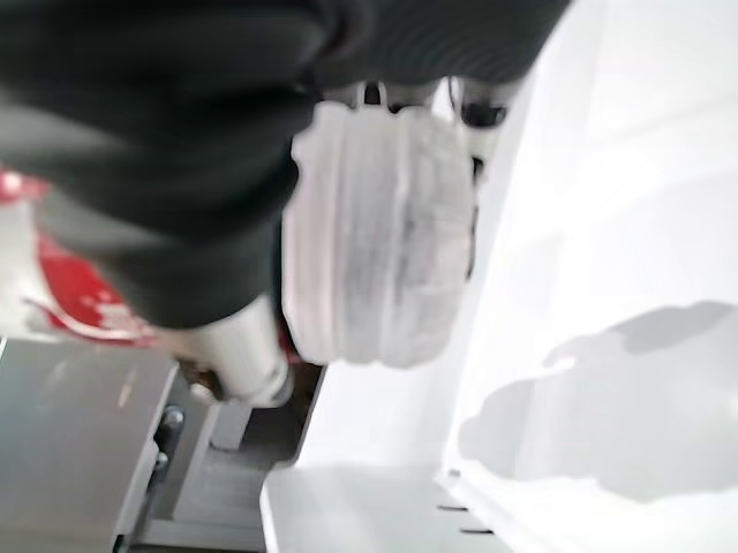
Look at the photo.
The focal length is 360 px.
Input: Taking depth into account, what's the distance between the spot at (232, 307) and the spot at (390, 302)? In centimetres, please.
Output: Estimated: 3.9 centimetres.
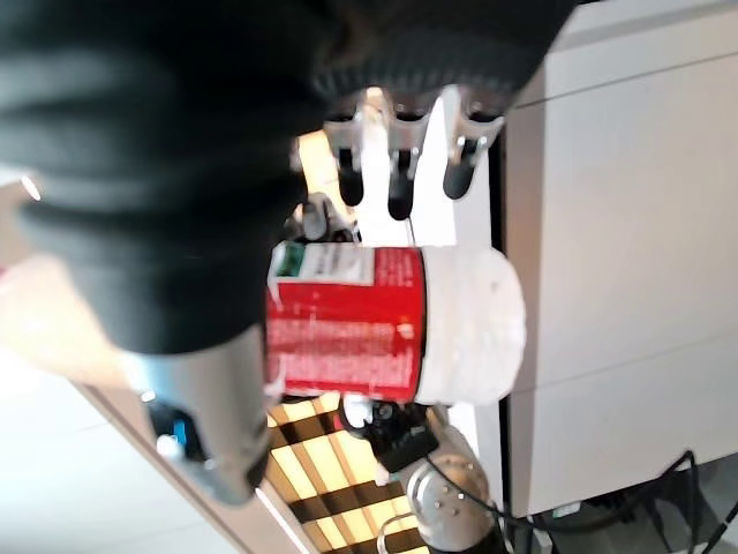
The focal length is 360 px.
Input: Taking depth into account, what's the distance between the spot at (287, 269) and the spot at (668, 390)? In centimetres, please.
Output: Estimated: 82.7 centimetres.
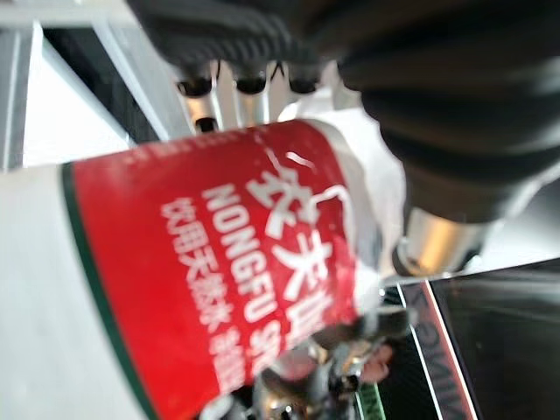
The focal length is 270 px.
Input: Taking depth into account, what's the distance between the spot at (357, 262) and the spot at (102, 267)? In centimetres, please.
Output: Estimated: 7.2 centimetres.
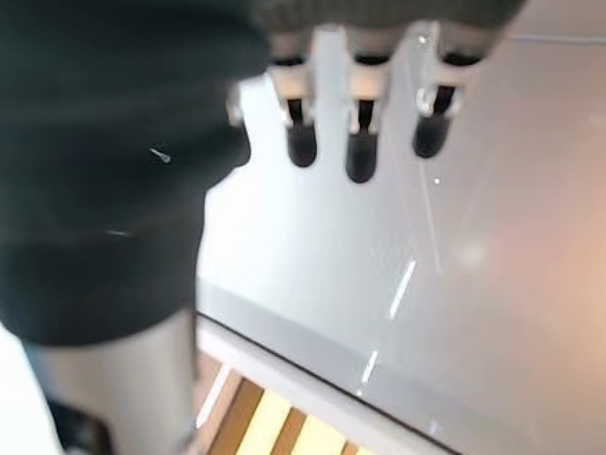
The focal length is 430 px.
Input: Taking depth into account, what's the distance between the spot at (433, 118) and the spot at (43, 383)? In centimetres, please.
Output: Estimated: 13.7 centimetres.
